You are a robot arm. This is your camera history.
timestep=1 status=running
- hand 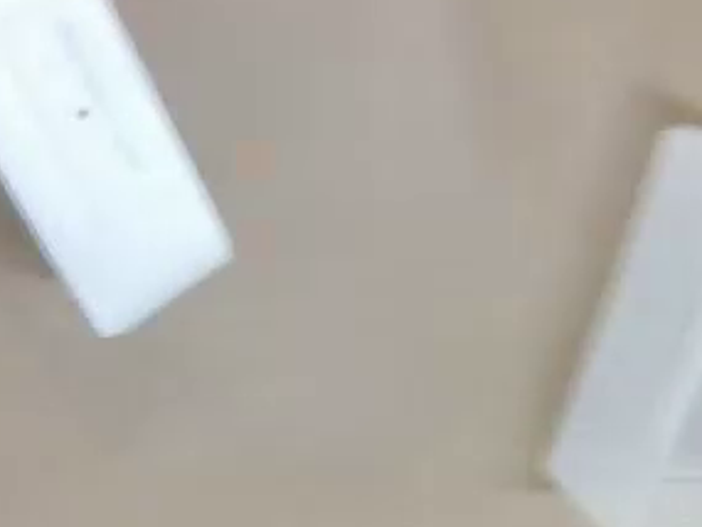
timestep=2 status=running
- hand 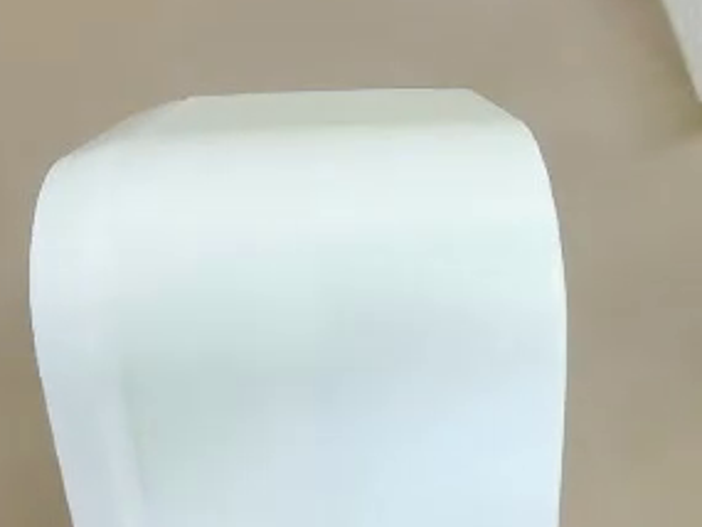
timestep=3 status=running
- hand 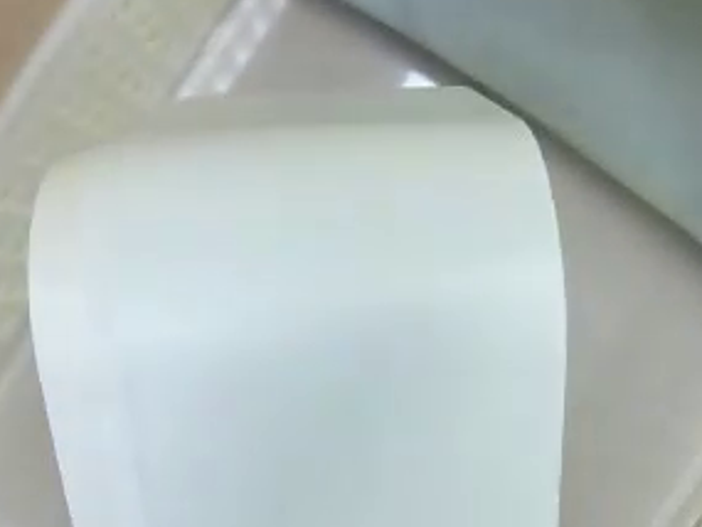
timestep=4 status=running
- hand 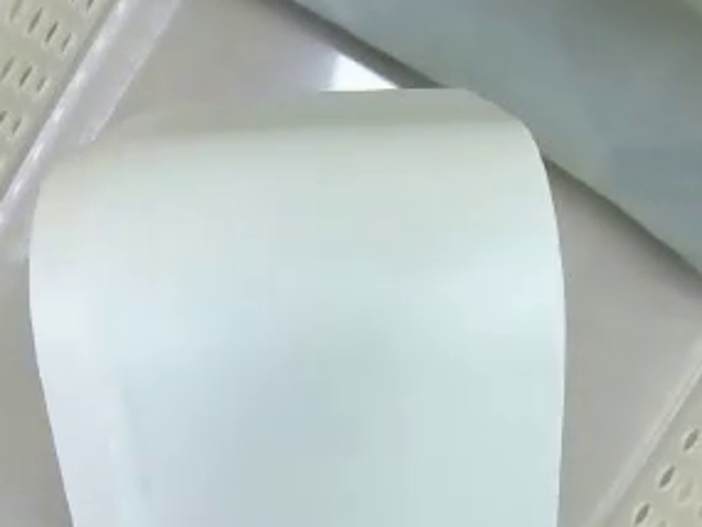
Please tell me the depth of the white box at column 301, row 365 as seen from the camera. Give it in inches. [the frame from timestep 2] 2.9
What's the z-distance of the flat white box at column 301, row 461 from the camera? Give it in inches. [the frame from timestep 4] 3.0
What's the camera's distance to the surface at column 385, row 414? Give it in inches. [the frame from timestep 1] 16.0
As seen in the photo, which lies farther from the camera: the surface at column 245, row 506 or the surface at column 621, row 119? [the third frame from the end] surface at column 621, row 119
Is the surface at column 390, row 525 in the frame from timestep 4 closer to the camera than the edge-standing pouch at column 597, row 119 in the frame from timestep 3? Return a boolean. True
